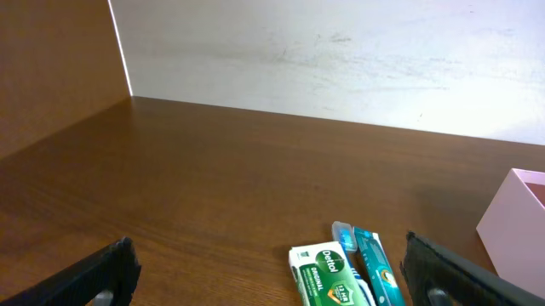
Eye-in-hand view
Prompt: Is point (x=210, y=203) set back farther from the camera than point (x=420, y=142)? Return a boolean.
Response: False

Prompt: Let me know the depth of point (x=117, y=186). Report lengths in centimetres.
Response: 41.0 cm.

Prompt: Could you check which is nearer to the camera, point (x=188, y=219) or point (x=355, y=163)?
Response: Point (x=188, y=219).

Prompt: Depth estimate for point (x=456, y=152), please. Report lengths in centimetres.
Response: 50.4 cm.

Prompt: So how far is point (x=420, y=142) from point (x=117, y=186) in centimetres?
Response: 53.9 cm.

